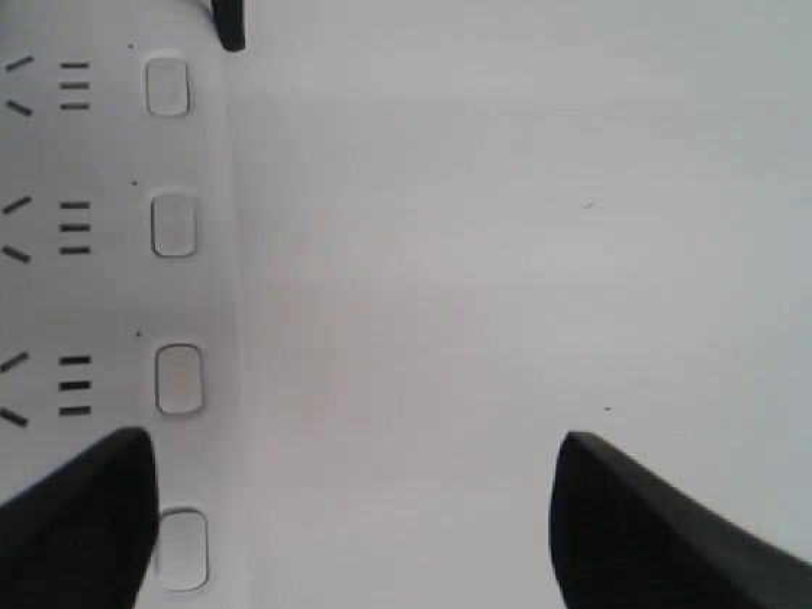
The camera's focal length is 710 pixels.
Which side would I find the switch at column 179, row 363 on relative to my fingers, left or right? Reply in plain English.
To grasp the switch at column 179, row 363, the jaws have to slide left.
What's the distance from my viewpoint to the switch at column 179, row 363? Reply in plain English.
The estimated depth of the switch at column 179, row 363 from the camera is 7.4 inches.
